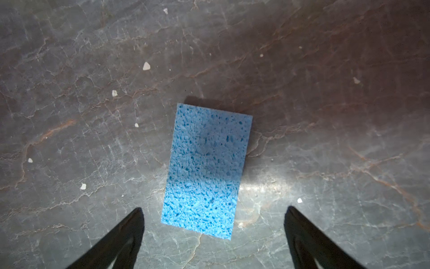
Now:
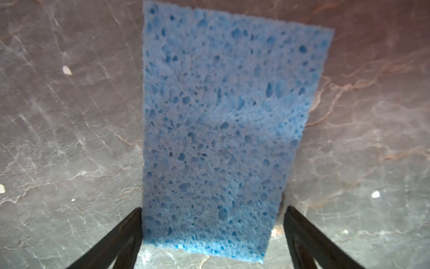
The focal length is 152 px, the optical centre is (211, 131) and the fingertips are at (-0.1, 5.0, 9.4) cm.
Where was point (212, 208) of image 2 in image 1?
[201, 200]
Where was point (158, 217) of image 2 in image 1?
[171, 204]
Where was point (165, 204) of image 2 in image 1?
[176, 196]
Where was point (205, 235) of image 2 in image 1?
[197, 217]
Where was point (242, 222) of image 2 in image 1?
[217, 209]
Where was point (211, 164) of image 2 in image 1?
[201, 173]
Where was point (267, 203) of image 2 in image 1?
[230, 197]
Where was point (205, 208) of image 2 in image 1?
[197, 199]
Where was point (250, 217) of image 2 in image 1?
[221, 206]
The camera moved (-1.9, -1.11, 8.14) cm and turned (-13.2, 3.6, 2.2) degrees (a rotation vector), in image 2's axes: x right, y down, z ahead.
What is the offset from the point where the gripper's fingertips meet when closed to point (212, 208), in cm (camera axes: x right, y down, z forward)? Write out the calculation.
Match in image 1: (201, 200)
Lens distortion: small
Corrected for the turn = (201, 200) rotated by (13.2, -3.6, -2.2) degrees = (194, 162)
Disparity in y = 162 - 208 = -46 px
Pixels from centre = 162 - 131 = 31 px
Depth = (focal length * move down - pixels from centre * move ahead) / disparity = (152 * (-1.11) - 31 * 8.14) / (-46) = (-168.72 - 252.34) / (-46) = -421.06 / (-46) = 9.2 cm
Right of the camera ≈ 0.1 cm
Down from the camera ≈ 4.4 cm
Offset = (right, down, depth) - fingertips = (0.1, 4.4, 9.2) - (-0.1, 5.0, 9.4) = (0.2, -0.6, -0.2) cm
Between the fingers? yes
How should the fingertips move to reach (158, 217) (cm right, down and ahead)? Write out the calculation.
Match in image 1: (171, 204)
Lens distortion: small
Corrected for the turn = (171, 204) rotated by (13.2, -3.6, -2.2) degrees = (166, 167)
Disparity in y = 167 - 217 = -50 px
Pixels from centre = 167 - 131 = 36 px
Depth = (focal length * move down - pixels from centre * move ahead) / disparity = (152 * (-1.11) - 36 * 8.14) / (-50) = (-168.72 - 293.04) / (-50) = -461.76 / (-50) = 9.2 cm
Right of the camera ≈ -3.3 cm
Down from the camera ≈ 4.9 cm
Offset = (right, down, depth) - fingertips = (-3.3, 4.9, 9.2) - (-0.1, 5.0, 9.4) = (-3.2, -0.1, -0.2) cm
Between the fingers? maybe
